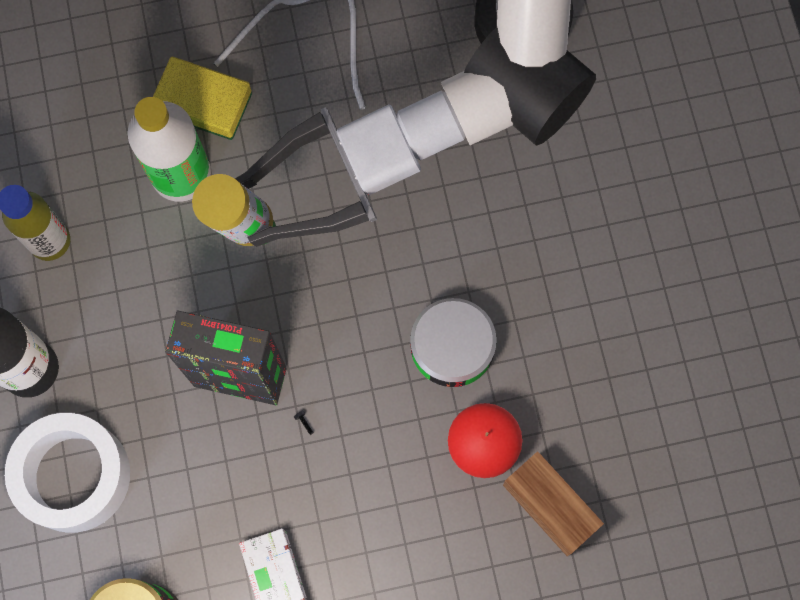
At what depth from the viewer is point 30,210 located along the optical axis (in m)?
1.303

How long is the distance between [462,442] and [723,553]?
0.279 m

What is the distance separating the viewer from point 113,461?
1.312 m

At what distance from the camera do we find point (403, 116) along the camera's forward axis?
117.5cm

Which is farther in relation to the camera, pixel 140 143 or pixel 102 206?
pixel 102 206

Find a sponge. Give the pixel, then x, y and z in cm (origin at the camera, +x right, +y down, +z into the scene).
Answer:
(205, 96), at (-20.2, -21.2, 142.7)

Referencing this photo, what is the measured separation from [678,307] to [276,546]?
0.468 m

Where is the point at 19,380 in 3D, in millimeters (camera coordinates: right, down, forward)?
(-363, 77, 1307)

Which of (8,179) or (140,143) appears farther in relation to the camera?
(8,179)

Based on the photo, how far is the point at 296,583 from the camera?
4.230 feet

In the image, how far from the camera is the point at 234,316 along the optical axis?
139.6cm

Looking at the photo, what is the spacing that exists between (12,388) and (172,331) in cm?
21.1

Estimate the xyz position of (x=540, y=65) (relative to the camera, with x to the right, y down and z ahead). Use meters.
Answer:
(0.117, -0.196, 1.144)

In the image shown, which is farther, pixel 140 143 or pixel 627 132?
pixel 627 132

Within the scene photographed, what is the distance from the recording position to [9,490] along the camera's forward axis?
4.285ft

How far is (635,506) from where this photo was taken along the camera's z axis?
1.342 meters

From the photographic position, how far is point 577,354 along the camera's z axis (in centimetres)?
138.1

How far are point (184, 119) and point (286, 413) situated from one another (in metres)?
0.306
